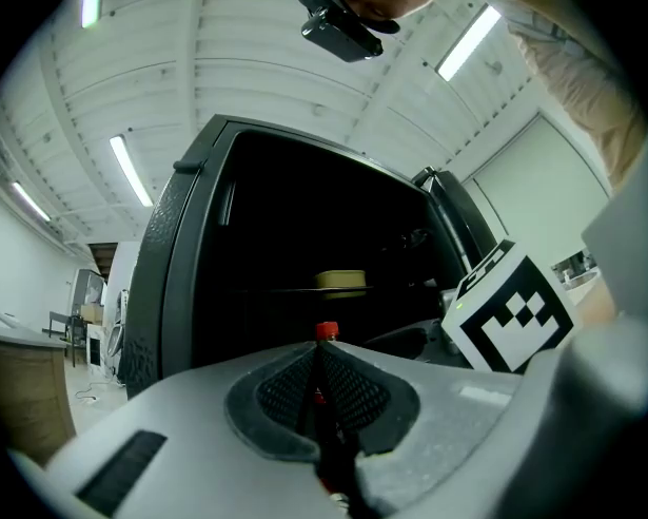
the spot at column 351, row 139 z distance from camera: 1675 millimeters
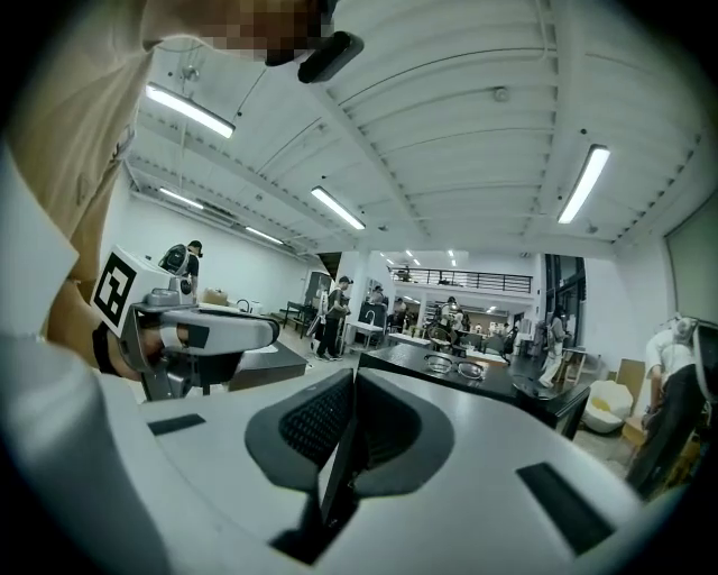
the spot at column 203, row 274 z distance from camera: 3884 millimeters
